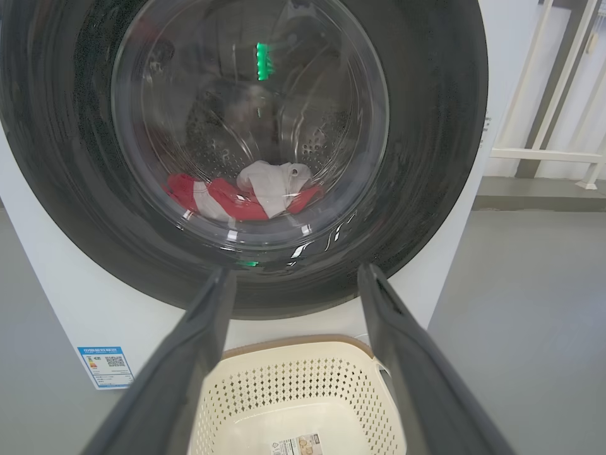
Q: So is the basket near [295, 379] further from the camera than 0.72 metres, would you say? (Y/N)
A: N.
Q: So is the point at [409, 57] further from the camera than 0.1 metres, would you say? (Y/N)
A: Y.
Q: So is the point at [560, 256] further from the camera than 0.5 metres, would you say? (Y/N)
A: Y.
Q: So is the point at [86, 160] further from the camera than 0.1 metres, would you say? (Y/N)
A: Y.
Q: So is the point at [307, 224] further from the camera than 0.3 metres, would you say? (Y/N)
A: Y.
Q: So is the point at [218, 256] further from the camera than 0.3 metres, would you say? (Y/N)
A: Y.
